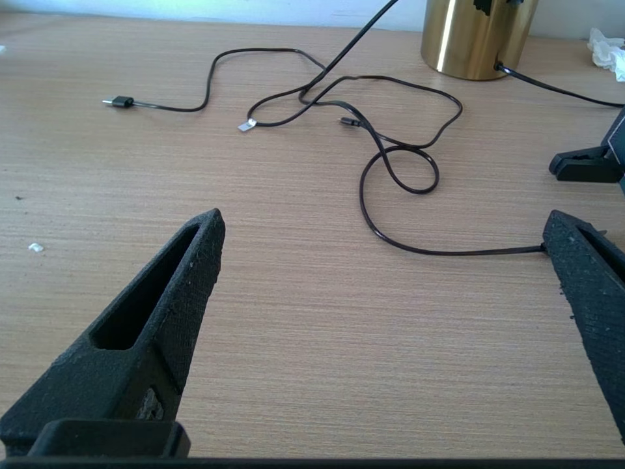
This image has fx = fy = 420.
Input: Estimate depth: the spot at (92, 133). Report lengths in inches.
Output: 17.5 in
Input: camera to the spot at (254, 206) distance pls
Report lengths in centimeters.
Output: 37.2 cm
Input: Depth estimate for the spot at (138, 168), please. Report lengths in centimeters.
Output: 41.0 cm
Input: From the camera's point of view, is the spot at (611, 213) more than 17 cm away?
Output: yes
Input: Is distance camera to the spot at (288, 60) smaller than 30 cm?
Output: no
